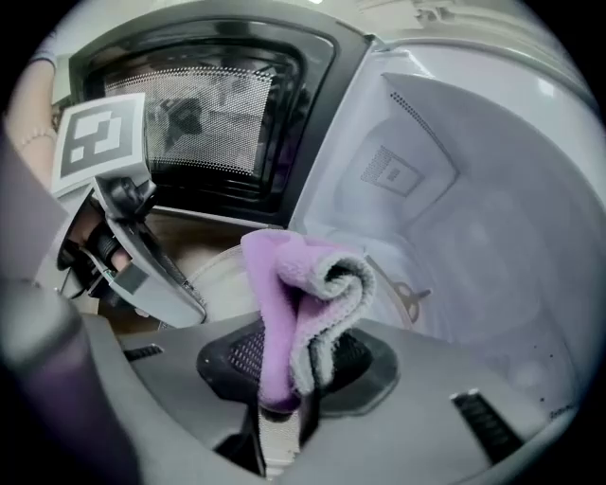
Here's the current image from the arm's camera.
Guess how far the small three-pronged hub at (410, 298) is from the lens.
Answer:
Close to 0.182 m.
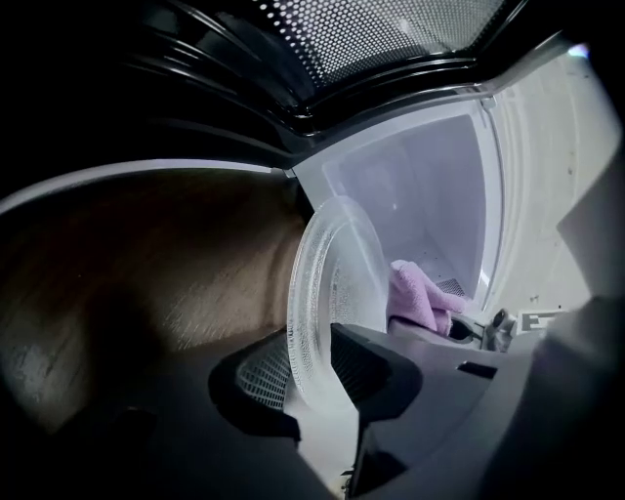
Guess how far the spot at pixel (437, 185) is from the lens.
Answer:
Close to 0.257 m.
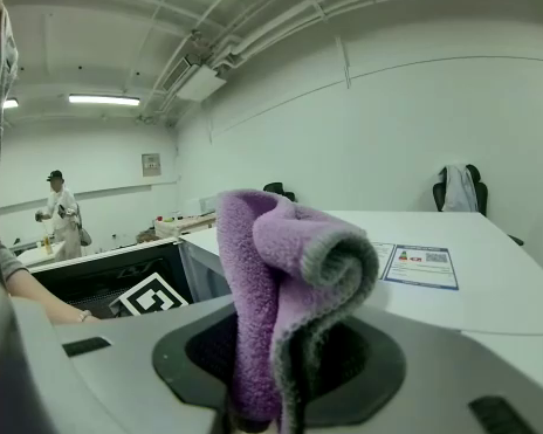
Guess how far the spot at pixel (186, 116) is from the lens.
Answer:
Close to 3.764 m.
